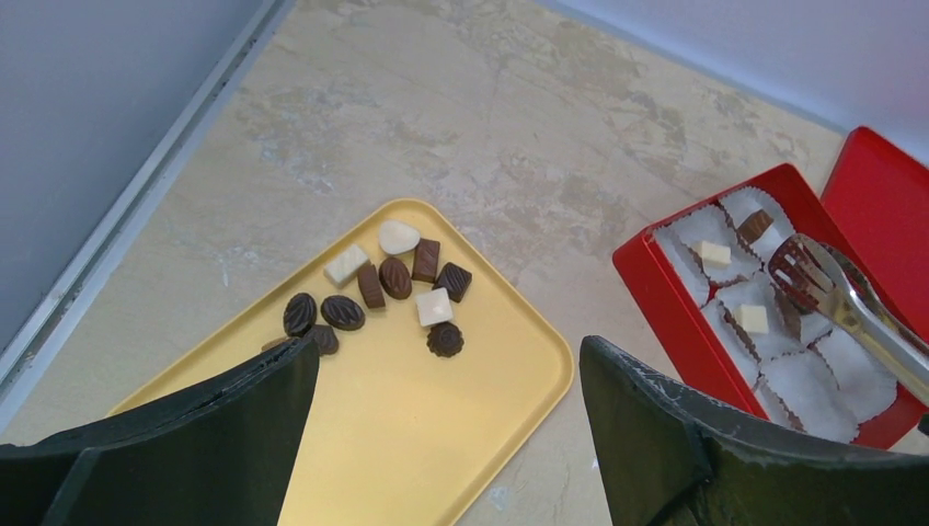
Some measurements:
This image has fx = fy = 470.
Q1. Which is closer to the robot gripper's fingertips: the yellow tray at (421, 422), or the red box at (698, 355)?
A1. yellow tray

Q2. Which horizontal direction does the chocolate at (343, 315) take toward the red box at (698, 355) in this image, right or left?
A2. right

Q3. The yellow tray at (421, 422) won't move. To reach it, does the chocolate at (343, 315) go up or down in the image?
A3. down

